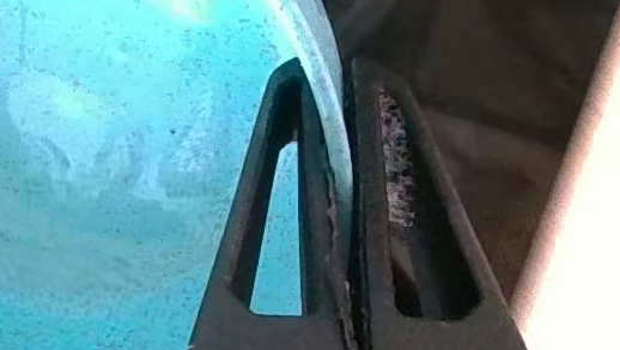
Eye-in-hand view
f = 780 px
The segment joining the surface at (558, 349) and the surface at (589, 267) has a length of 3 cm.
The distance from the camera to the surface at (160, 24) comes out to 18 cm.
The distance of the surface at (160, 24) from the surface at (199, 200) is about 4 cm.
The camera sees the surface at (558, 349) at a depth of 24 cm.
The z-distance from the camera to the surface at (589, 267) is 24 cm.
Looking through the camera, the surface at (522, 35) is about 22 cm away.
